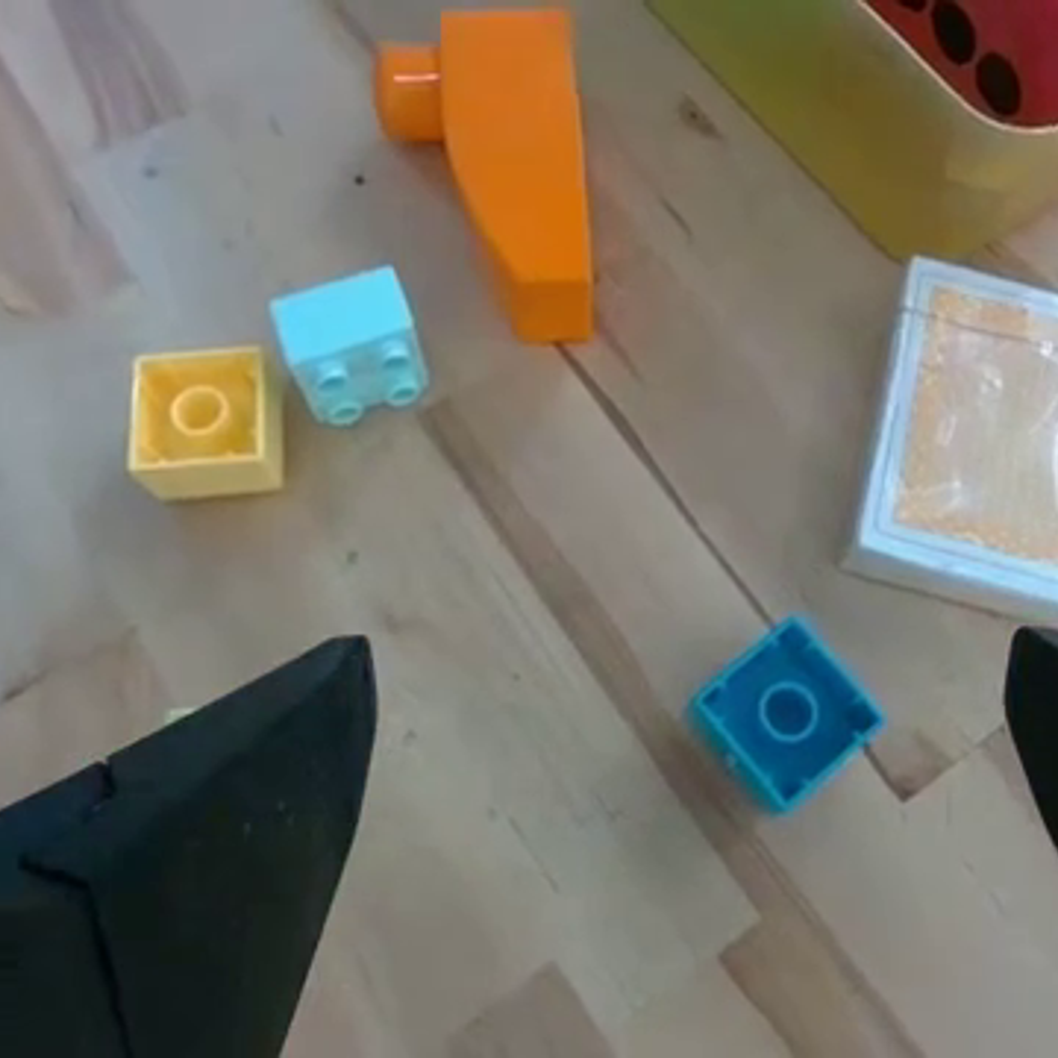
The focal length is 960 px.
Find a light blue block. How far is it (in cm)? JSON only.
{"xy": [348, 348], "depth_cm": 23.2}
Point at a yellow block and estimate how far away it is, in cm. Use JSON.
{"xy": [207, 418], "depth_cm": 23.9}
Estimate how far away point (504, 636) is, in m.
0.239
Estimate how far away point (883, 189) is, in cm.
27.0
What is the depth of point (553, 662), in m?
0.238
